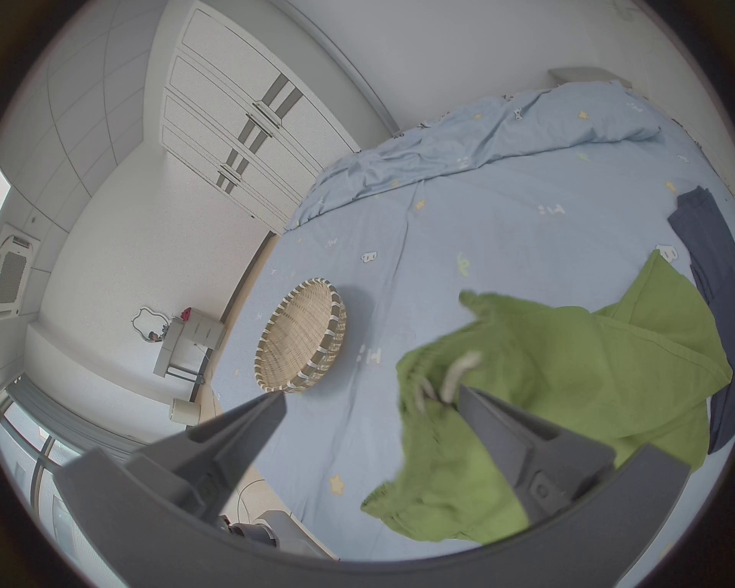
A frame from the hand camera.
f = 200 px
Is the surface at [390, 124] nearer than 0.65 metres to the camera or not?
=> no
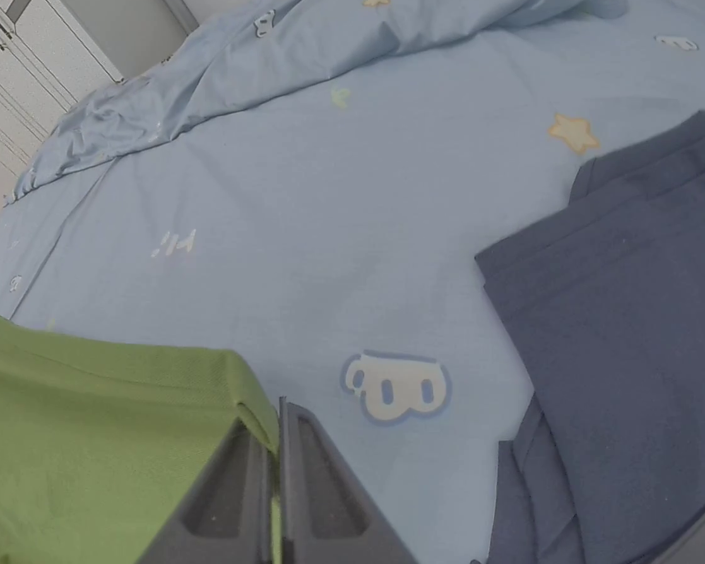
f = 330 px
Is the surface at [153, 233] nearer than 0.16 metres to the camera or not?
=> no
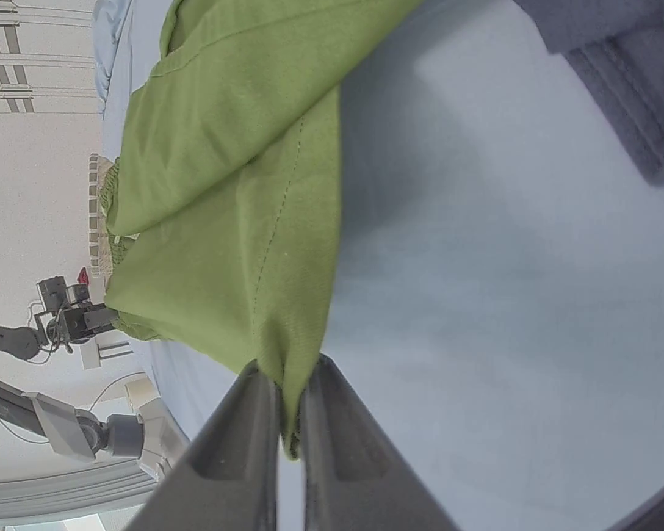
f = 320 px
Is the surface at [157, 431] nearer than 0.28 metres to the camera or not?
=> no
